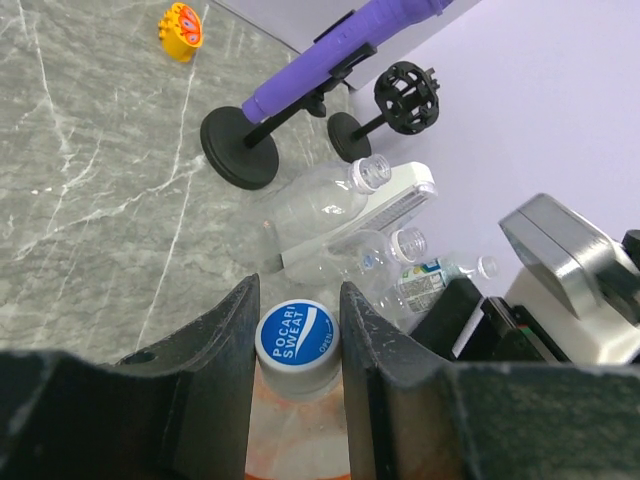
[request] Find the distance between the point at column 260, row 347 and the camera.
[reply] 12.7 centimetres
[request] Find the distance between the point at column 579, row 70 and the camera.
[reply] 55.5 centimetres
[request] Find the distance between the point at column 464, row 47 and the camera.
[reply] 67.5 centimetres
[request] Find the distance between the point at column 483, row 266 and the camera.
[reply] 50.6 centimetres
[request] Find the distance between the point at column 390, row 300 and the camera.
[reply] 58.2 centimetres
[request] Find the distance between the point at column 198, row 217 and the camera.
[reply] 43.4 centimetres
